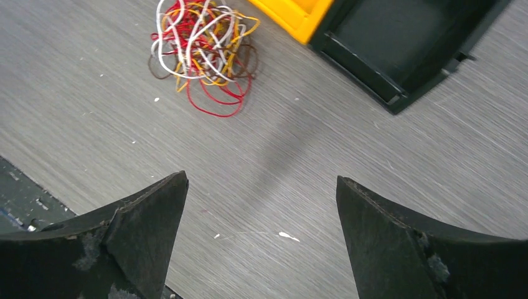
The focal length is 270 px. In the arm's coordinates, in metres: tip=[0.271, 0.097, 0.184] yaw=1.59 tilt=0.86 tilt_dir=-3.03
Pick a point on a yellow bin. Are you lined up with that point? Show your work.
Yellow bin: at (297, 15)
Going straight down, the gripper lands at: (278, 161)
Gap right in the picture ≈ 0.021 m
Gap up in the picture ≈ 0.150 m
Picture right, in the arm's axes = (cos(yaw), sin(yaw)) = (cos(1.59), sin(1.59)) = (-0.019, 1.000)
Picture up, in the arm's axes = (-sin(yaw), cos(yaw)) = (-1.000, -0.019)
Move = gap right * picture right + gap up * picture up = 0.021 * (-0.019, 1.000) + 0.150 * (-1.000, -0.019) = (-0.150, 0.018) m
Target = tip + move = (0.271, 0.097) + (-0.150, 0.018) = (0.121, 0.115) m
Length of the move = sqrt((-0.150)^2 + 0.018^2) = 0.151 m
Lined up (within 0.02 m)? 0.151 >= 0.02, so no
